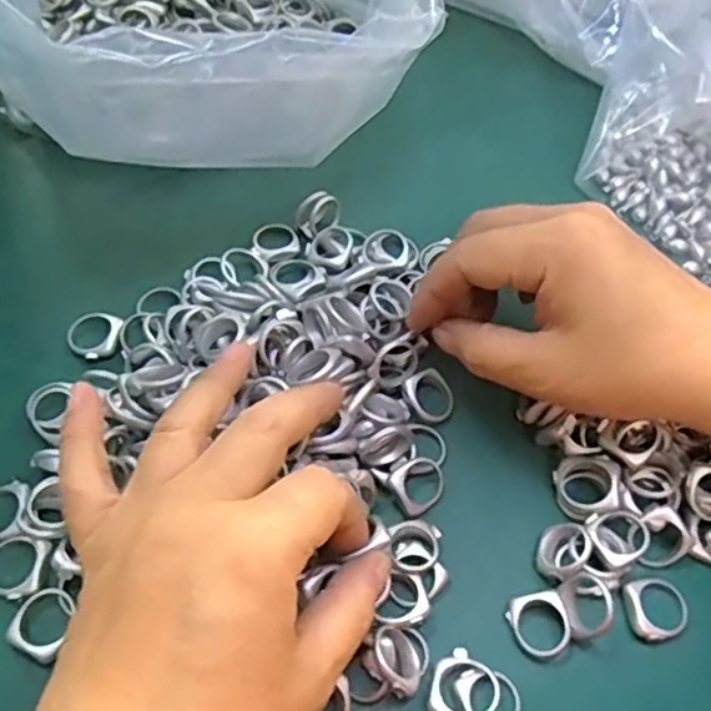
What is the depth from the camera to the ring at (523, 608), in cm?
26.1
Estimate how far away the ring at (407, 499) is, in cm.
28.6
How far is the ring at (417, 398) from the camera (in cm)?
30.7
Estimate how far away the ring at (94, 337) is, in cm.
31.8
